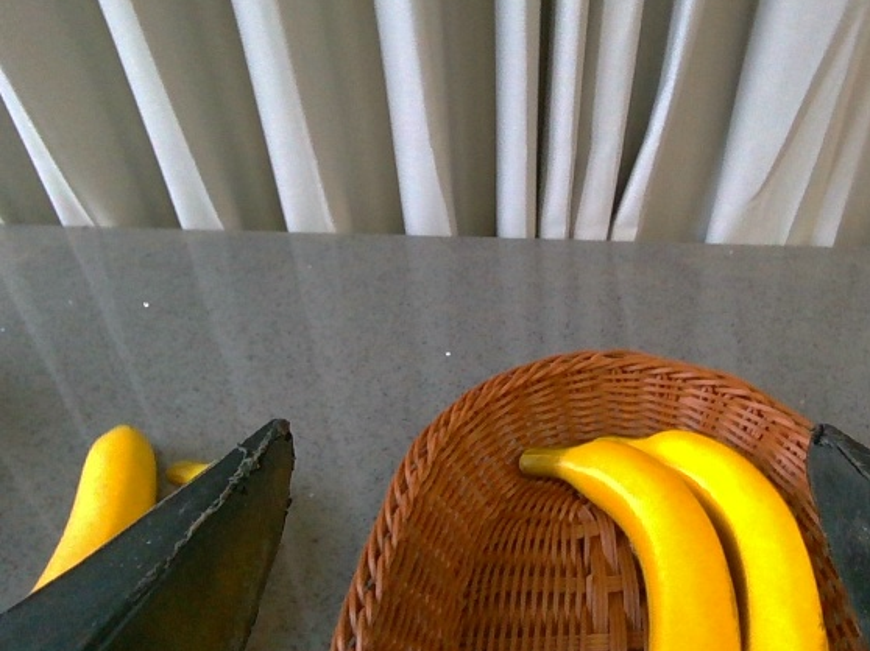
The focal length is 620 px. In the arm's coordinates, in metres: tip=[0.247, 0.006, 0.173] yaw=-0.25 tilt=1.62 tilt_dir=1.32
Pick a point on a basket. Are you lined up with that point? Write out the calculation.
Basket: at (490, 566)
Spot straight below the gripper: below the picture
Offset right in the picture ~ -0.018 m
Offset up in the picture ~ 0.148 m
Picture right, in the arm's axes = (cos(yaw), sin(yaw)) = (cos(-0.25), sin(-0.25)) = (0.969, -0.247)
Picture up, in the arm's axes = (-sin(yaw), cos(yaw)) = (0.247, 0.969)
Move = offset right * picture right + offset up * picture up = -0.018 * (0.969, -0.247) + 0.148 * (0.247, 0.969) = (0.019, 0.148) m
Target = tip + move = (0.247, 0.006) + (0.019, 0.148) = (0.266, 0.154) m
Length of the move = sqrt(0.019**2 + 0.148**2) = 0.149 m
Lined up (within 0.02 m)? 0.149 >= 0.02, so no
